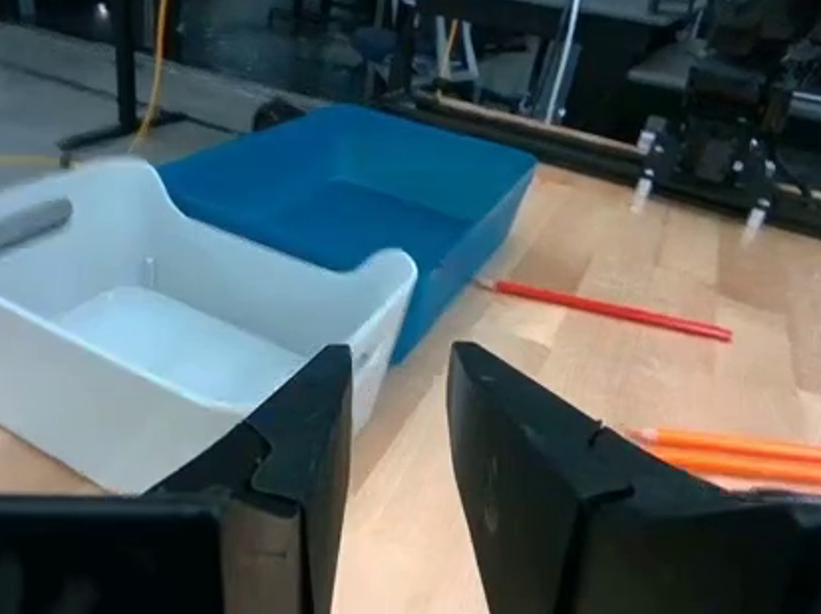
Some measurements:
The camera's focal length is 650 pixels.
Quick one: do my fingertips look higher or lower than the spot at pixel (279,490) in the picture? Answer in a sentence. The fingertips are higher in the picture.
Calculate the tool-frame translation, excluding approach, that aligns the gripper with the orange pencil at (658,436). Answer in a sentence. To center the orange pencil at (658,436) on the tool axis, the gripper moves 15.1 cm to the right and 14.1 cm down.
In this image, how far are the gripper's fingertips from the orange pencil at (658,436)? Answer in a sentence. The orange pencil at (658,436) is located 27.6 cm from the end effector's fingertips.
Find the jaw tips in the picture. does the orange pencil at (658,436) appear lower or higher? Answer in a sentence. In the picture, the orange pencil at (658,436) appears lower than the jaw tips.
